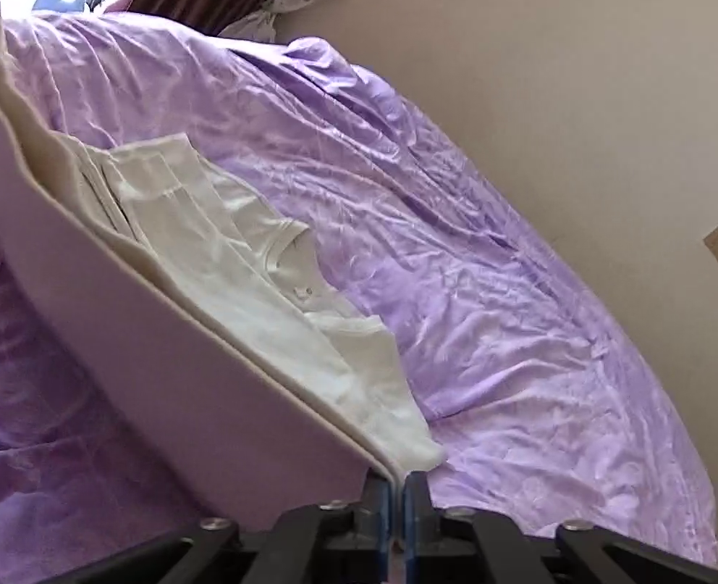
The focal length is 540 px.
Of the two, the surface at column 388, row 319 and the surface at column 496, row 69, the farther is the surface at column 496, row 69.
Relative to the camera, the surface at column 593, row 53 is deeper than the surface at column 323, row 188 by 93.0 centimetres.
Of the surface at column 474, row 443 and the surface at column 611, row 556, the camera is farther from the surface at column 474, row 443.
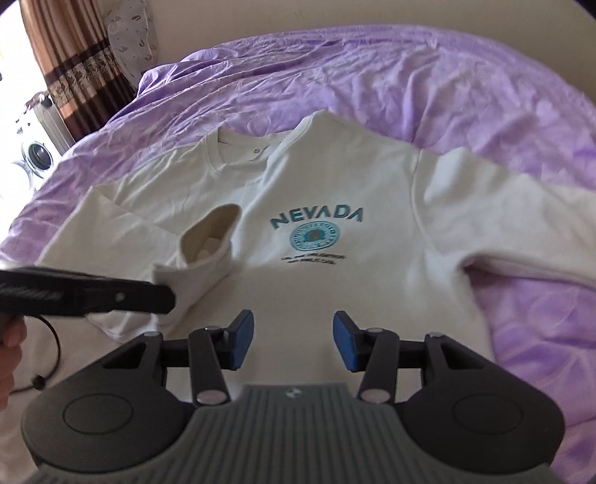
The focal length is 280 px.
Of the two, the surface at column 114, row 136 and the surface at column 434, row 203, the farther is the surface at column 114, row 136.
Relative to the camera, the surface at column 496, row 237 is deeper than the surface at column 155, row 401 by 14.3 centimetres.
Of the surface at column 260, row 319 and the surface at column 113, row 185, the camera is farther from the surface at column 113, row 185.
